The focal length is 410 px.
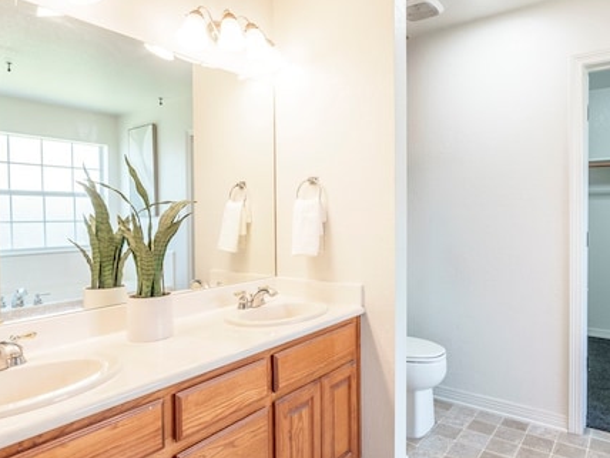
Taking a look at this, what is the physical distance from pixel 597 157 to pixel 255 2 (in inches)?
128

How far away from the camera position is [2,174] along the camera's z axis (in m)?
1.43

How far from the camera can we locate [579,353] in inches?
79.6

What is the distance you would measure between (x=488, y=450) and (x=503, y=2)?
7.90ft

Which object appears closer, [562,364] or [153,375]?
[153,375]

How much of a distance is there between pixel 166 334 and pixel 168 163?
0.75 meters

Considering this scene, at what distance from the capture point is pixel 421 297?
263 centimetres

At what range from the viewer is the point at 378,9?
1751 mm

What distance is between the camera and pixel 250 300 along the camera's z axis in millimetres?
1886

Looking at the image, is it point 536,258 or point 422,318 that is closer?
point 536,258

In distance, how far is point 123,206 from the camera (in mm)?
1708

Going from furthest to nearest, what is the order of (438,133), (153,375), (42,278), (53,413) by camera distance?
(438,133) → (42,278) → (153,375) → (53,413)

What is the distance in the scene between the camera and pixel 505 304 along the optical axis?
228 cm

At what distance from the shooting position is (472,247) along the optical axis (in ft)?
7.85

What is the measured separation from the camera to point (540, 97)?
82.7 inches

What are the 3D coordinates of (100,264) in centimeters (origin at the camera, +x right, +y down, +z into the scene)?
(-73, 13, 160)

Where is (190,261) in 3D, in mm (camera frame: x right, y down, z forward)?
(-505, 146, 1942)

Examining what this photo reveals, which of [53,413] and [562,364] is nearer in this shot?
[53,413]

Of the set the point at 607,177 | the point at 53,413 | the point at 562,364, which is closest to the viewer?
the point at 53,413

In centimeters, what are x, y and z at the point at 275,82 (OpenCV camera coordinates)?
(-14, -78, 218)

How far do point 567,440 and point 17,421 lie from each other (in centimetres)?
236

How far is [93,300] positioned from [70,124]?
0.64 m

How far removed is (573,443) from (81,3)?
2911 millimetres
